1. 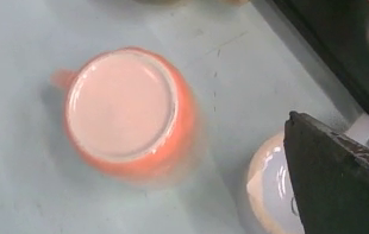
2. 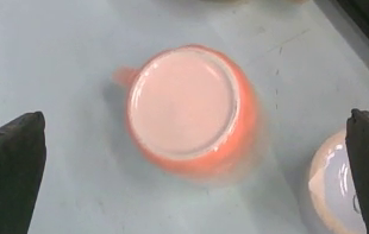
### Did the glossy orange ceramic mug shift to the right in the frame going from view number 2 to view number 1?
No.

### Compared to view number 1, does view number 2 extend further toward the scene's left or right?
Left.

